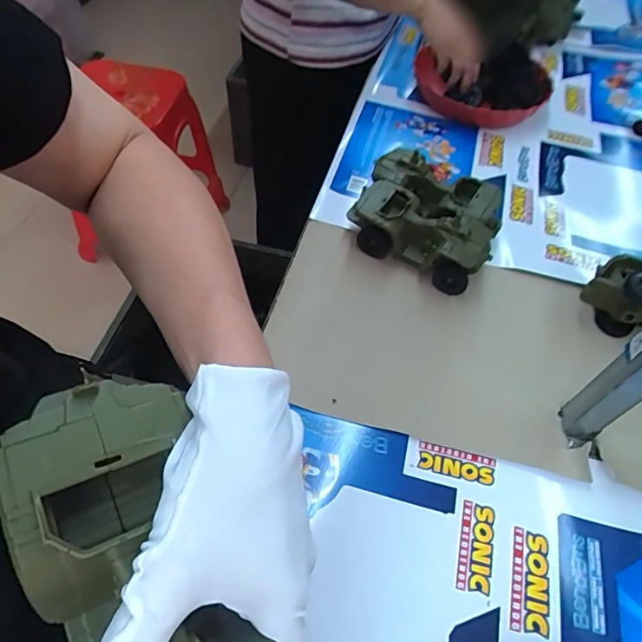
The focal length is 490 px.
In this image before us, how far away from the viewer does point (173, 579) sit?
0.574 ft

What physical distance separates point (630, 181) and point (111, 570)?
92.6cm

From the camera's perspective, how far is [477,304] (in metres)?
0.63

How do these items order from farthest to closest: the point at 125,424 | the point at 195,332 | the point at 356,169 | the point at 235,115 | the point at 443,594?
the point at 235,115 > the point at 356,169 > the point at 443,594 > the point at 195,332 > the point at 125,424

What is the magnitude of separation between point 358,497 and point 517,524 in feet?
0.50

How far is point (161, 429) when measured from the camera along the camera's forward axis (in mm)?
213

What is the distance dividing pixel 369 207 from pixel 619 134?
572 millimetres

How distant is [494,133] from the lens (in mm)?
843

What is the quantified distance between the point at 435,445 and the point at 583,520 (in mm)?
154

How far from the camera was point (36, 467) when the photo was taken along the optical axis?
18.8 centimetres

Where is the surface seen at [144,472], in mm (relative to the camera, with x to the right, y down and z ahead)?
(-81, 69, 222)

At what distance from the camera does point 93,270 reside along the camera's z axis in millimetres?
1514

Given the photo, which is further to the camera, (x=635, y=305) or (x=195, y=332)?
(x=635, y=305)

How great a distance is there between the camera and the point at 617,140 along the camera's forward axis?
2.801 ft

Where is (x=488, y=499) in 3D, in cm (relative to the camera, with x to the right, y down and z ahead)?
(16.5, 17.5, 47.8)

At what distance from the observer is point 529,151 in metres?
0.82

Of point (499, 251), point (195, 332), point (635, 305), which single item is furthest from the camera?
point (499, 251)

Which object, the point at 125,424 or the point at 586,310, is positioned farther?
the point at 586,310

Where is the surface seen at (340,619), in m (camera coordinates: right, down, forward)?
(0.017, 0.259, 0.422)

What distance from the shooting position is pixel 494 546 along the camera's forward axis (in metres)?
0.46

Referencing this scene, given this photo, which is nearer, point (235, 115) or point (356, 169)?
point (356, 169)

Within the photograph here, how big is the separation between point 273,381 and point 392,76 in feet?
3.09

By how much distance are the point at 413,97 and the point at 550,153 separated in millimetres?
264
